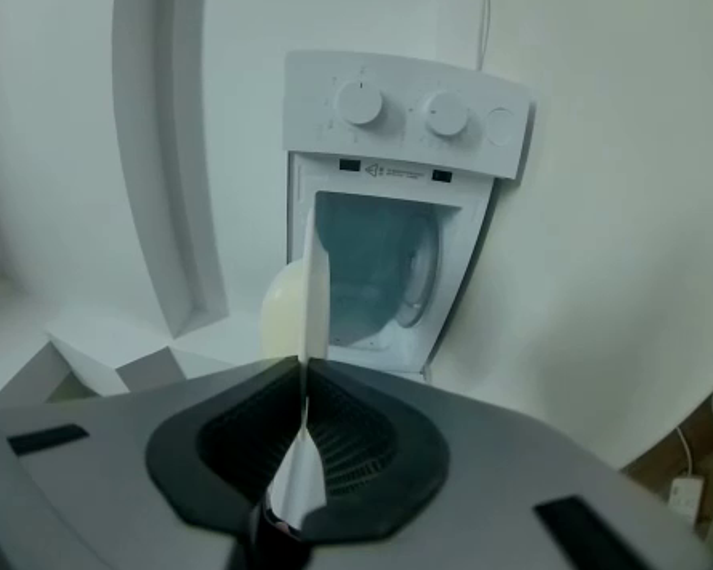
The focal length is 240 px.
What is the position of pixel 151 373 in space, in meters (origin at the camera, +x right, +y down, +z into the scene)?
(-0.709, 0.352, 0.671)

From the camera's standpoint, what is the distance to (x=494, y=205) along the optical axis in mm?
286

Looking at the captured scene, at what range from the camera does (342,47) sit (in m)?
0.384

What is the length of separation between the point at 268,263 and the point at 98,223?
0.537 metres

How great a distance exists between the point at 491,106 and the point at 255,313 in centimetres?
85.9

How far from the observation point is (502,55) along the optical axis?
213mm

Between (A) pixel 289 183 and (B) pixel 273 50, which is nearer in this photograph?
(A) pixel 289 183

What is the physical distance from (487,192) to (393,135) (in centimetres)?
14.0

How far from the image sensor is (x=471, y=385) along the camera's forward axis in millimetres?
316

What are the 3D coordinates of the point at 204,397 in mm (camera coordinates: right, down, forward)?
(-47, 39, 67)

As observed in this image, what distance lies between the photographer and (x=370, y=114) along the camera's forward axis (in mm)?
169

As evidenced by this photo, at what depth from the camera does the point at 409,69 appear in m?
0.160

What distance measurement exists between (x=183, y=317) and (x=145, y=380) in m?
0.277

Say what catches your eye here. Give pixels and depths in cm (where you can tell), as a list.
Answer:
- microwave [404, 144]: 20.0 cm
- plate [316, 306]

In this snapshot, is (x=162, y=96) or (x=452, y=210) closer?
(x=452, y=210)

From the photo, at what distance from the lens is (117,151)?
1.101 feet

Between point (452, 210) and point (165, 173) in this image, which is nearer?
point (452, 210)

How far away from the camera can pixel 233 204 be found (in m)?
0.590
